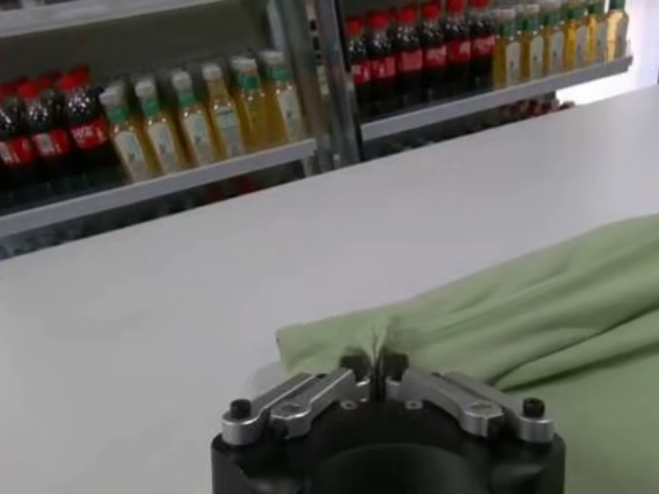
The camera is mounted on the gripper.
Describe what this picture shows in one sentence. A robot gripper holds the edge of a green cloth on a white surface, with shelves of bottled drinks in the background.
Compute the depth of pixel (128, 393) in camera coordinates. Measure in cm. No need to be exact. 26
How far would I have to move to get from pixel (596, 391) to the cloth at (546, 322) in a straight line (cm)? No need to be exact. 5
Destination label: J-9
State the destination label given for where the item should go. J-9
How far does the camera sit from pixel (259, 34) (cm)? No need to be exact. 130
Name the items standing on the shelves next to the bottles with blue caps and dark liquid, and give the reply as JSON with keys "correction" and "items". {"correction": "The bottles with dark liquid have red caps, not blue", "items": "bottles of yellowish liquid"}
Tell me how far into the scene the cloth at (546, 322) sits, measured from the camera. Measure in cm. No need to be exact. 24
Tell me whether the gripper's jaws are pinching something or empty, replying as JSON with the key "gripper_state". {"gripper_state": "pinching something"}
